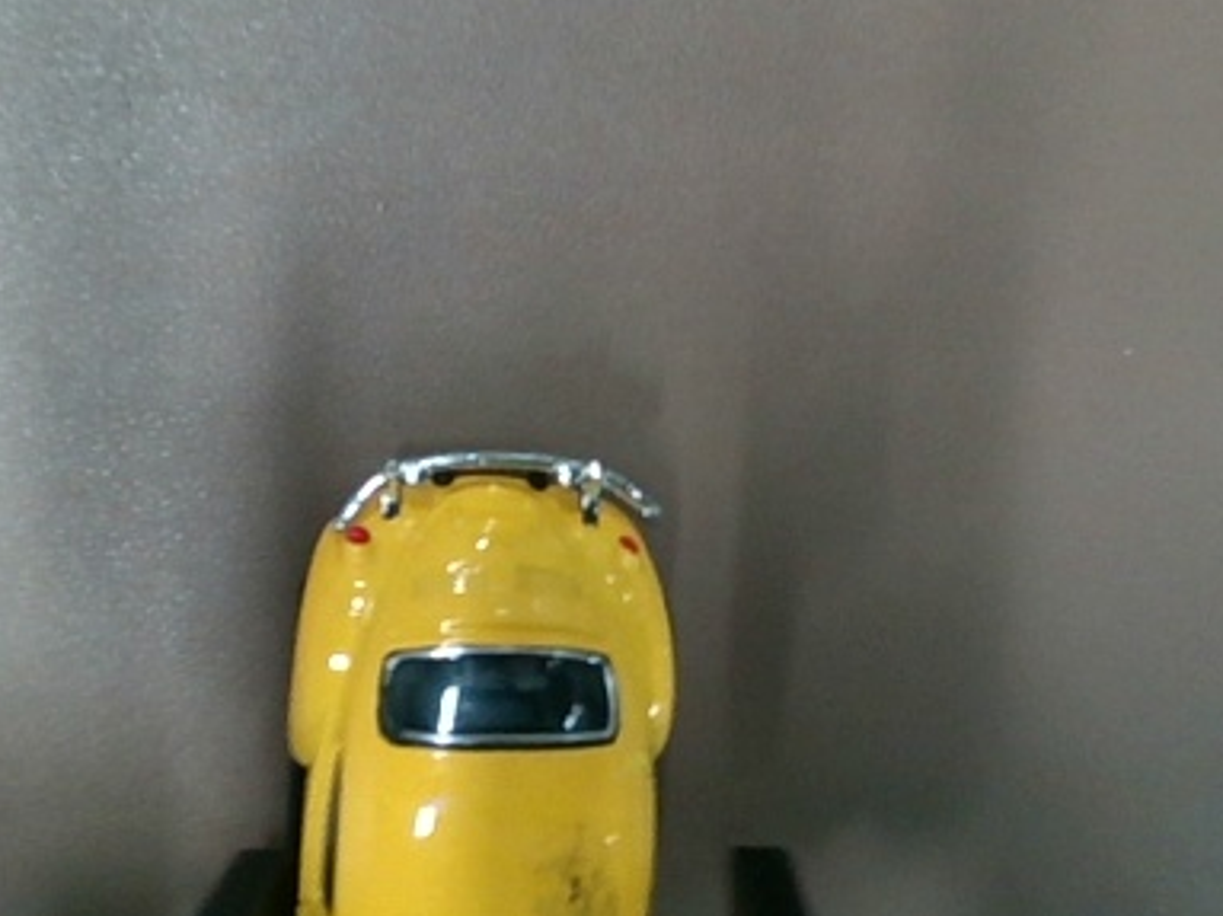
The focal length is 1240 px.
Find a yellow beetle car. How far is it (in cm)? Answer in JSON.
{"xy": [486, 643], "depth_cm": 13.2}
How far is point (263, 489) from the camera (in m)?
0.16
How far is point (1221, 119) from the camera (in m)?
0.17
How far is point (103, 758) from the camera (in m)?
0.16
